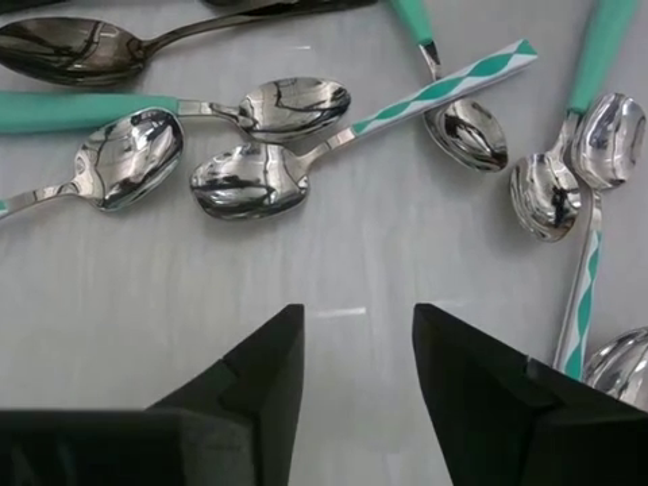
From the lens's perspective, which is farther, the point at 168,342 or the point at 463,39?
the point at 463,39

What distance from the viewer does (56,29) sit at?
204 millimetres

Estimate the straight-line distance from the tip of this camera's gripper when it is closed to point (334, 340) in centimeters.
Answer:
9.3

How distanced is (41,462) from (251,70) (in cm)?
22.8

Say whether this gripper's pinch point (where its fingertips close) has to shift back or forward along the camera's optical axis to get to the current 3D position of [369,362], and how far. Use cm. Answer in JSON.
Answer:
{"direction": "forward", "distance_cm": 8.8}

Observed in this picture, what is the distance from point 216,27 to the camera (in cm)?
23.8

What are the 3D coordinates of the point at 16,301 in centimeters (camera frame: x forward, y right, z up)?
(18.8, -13.5, -2.6)

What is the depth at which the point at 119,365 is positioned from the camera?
0.185 meters

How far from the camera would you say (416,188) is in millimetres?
224

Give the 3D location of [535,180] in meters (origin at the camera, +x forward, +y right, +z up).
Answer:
(0.212, 0.101, 0.030)

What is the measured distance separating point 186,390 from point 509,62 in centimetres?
24.5

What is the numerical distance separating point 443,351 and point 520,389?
2.2 cm

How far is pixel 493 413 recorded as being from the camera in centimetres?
6.8

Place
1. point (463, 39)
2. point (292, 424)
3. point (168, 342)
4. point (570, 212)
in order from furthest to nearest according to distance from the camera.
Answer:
1. point (463, 39)
2. point (570, 212)
3. point (168, 342)
4. point (292, 424)

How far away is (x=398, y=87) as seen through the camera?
240 mm

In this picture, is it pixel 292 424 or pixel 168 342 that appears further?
pixel 168 342

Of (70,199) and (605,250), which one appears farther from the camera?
(605,250)

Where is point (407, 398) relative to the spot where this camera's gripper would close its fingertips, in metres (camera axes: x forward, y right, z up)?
(0.085, 0.028, -0.050)

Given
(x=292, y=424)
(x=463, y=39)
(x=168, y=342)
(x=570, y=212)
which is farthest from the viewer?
(x=463, y=39)

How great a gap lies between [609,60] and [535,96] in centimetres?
4.7

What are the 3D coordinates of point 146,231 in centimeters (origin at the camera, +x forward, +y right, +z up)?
(20.3, -8.3, 0.5)

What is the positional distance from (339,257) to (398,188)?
0.157 ft

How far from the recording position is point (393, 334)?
202 mm

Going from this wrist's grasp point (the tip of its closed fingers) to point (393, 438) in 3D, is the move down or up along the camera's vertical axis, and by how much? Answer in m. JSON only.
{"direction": "down", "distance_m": 0.065}

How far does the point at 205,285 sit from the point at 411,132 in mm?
131

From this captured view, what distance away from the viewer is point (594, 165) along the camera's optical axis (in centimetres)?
22.5

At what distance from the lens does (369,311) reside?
204mm
